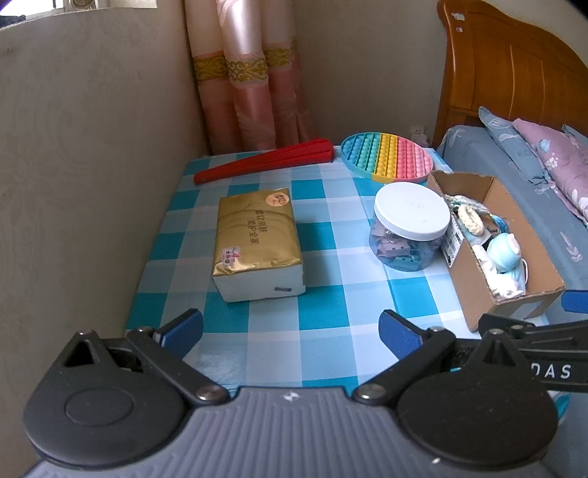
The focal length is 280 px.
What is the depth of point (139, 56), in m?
0.30
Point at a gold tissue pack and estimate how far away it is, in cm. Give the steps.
Position in the image: (257, 243)
Edge pixels: (214, 249), (298, 241)
Size in the image = √((298 − 214)² + (249 − 241)²) = 84 px
Physical size ≈ 9.0 cm
Distance from the camera = focal length × physical size ÷ size in the image = 280 × 9.0 ÷ 84 = 30.0 cm
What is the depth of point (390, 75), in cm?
96.4
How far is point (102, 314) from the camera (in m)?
0.25
